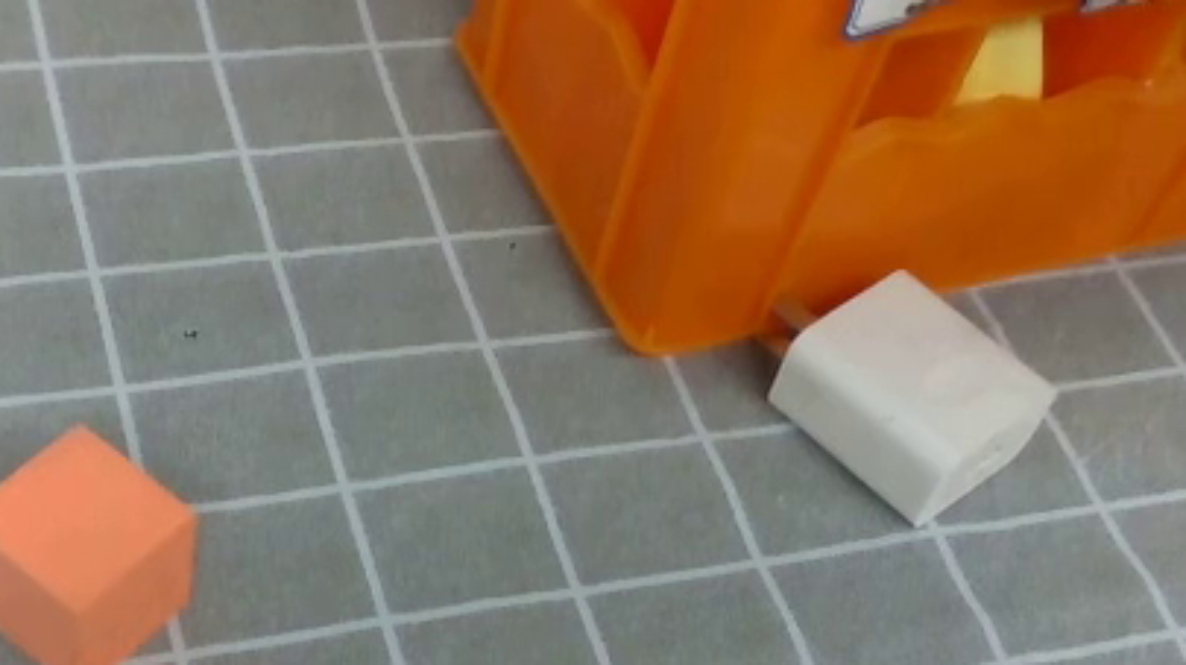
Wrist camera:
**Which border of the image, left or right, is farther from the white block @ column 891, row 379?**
Left

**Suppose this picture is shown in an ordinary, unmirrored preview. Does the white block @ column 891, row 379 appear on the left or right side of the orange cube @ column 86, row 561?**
Right

